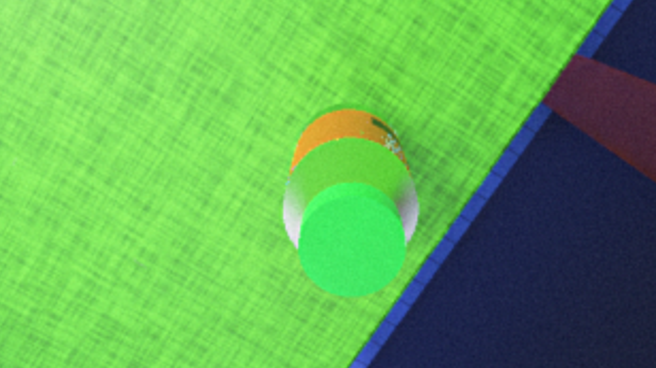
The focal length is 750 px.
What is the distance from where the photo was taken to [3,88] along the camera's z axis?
30.4 centimetres

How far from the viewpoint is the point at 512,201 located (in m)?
1.09

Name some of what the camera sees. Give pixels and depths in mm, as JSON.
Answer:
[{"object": "bottle", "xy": [350, 201], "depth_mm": 204}]

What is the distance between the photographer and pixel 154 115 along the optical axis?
306 millimetres

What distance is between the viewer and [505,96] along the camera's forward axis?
0.30m

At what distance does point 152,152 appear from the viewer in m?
0.31

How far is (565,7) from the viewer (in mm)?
290
